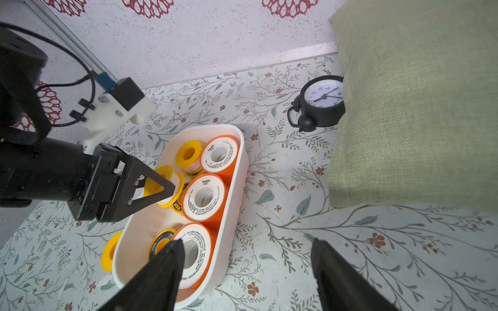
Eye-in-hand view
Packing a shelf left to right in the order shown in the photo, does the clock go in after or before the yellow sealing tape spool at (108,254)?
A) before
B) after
B
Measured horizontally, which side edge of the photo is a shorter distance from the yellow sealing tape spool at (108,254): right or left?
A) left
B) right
A
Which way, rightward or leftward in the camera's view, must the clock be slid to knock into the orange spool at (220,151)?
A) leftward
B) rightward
A
